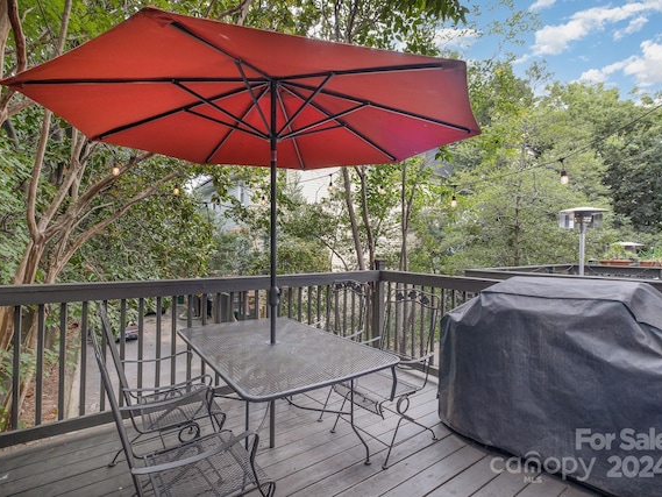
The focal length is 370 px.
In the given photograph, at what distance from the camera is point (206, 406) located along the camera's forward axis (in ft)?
6.76

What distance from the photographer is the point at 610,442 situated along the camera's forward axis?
1.91 metres

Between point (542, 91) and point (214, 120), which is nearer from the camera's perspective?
point (214, 120)

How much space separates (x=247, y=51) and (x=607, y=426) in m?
2.47

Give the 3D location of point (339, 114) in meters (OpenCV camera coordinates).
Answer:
(0.05, -0.82, 2.28)

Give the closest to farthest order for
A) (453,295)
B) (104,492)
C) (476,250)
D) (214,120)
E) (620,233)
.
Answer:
(104,492) → (214,120) → (453,295) → (476,250) → (620,233)

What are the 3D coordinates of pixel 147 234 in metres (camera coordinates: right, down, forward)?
(-3.07, -0.23, 6.15)

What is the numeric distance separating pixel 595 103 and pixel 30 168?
18385 mm

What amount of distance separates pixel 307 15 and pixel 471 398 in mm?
4719

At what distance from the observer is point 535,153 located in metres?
12.3

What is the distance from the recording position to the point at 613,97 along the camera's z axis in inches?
599

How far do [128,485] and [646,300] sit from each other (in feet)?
9.75

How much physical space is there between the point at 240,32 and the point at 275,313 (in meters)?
1.54

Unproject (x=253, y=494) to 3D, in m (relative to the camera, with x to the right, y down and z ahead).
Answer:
(-0.42, 1.32, 2.00)

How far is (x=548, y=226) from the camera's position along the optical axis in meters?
10.4

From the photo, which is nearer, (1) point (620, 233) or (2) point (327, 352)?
(2) point (327, 352)

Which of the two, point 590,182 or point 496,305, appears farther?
point 590,182

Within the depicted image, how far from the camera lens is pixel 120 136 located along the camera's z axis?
2540mm

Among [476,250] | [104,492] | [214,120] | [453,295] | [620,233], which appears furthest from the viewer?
[620,233]

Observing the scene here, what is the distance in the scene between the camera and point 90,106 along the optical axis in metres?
2.09

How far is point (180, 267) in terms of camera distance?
646cm

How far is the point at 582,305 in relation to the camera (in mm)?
2071

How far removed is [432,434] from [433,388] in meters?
0.85
